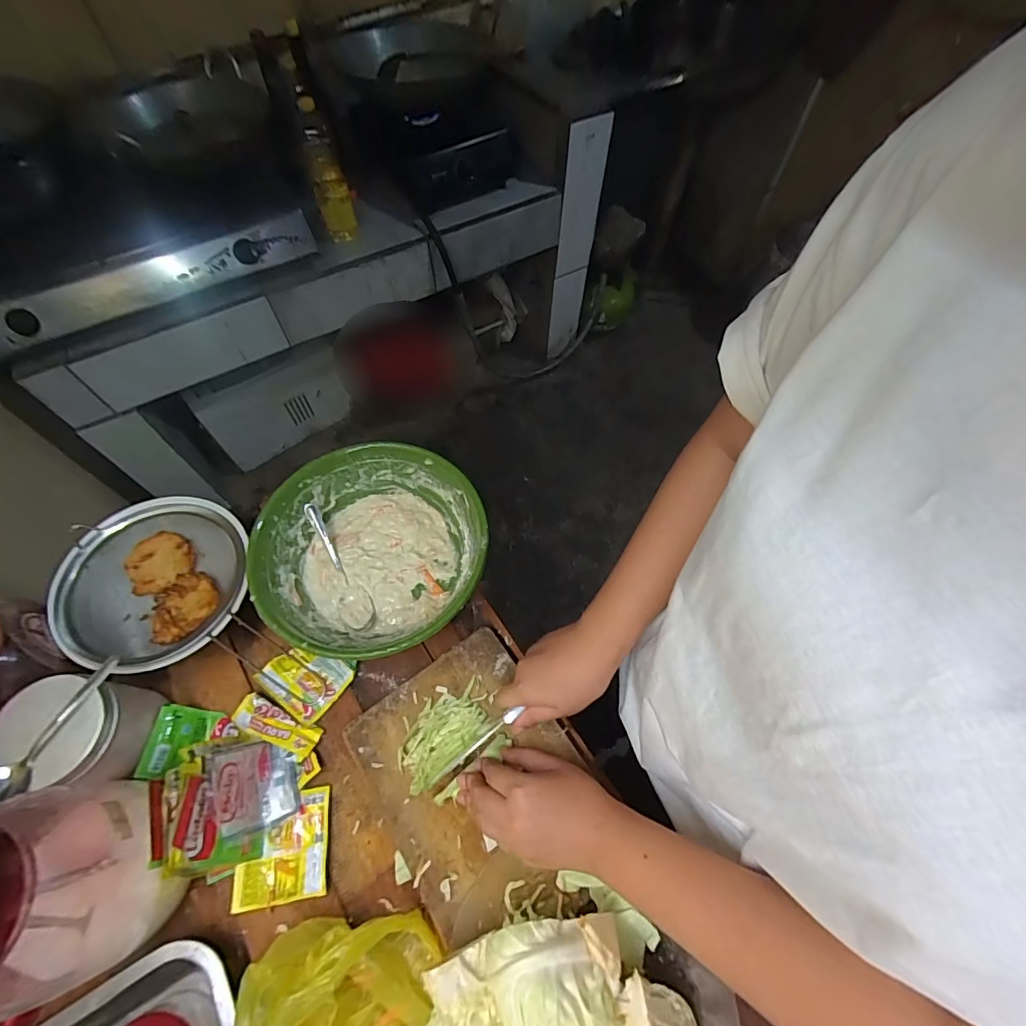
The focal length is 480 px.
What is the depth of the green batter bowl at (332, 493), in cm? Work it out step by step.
Edges: (247, 550), (487, 550)
True size ≈ 27.0 cm
Apparent size = 487 − 247 = 240 px
Depth = focal length × true size ÷ apparent size = 480 × 27.0 ÷ 240 = 54.0 cm
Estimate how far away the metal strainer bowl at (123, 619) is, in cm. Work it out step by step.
Edges: (47, 589), (248, 589)
True size ≈ 21.7 cm
Apparent size = 248 − 47 = 201 px
Depth = focal length × true size ÷ apparent size = 480 × 21.7 ÷ 201 = 51.8 cm
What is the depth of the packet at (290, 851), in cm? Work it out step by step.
Edges: (309, 788), (309, 900)
True size ≈ 10.2 cm
Apparent size = 900 − 788 = 112 px
Depth = focal length × true size ÷ apparent size = 480 × 10.2 ÷ 112 = 43.7 cm
